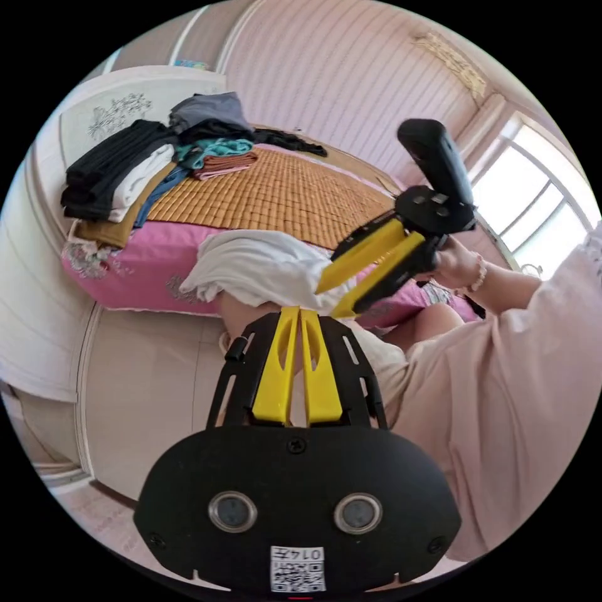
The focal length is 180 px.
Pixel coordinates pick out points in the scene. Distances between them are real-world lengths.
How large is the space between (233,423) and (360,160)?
242.2 centimetres

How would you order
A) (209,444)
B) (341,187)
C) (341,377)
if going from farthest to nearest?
1. (341,187)
2. (341,377)
3. (209,444)

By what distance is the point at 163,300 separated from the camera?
0.477 metres

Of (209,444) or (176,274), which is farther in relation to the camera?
(176,274)

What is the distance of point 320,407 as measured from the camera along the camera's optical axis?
6.2 cm

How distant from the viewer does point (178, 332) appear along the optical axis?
67.2 cm

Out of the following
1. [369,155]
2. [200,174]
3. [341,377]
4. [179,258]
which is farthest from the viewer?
[369,155]

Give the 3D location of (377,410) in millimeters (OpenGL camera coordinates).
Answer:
(31, -43, -62)

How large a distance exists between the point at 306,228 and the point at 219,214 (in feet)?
0.885

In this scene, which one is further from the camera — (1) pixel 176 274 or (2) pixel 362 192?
(2) pixel 362 192

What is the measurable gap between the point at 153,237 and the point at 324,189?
771 mm

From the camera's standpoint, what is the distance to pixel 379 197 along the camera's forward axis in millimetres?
1034

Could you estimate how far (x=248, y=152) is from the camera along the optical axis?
0.521 meters

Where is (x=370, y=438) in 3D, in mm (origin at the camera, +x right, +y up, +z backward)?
(22, -44, -46)

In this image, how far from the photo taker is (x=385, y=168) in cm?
175.9

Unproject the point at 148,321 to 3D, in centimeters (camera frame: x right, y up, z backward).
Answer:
(-71.7, -6.9, -62.7)

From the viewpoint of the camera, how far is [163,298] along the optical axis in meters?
0.472

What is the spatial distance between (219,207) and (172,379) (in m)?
0.676

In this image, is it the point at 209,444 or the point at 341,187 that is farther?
the point at 341,187

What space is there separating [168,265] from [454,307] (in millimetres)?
1237

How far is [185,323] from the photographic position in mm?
700

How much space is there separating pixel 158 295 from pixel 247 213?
381 mm

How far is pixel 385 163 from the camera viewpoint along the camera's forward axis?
170.8 cm
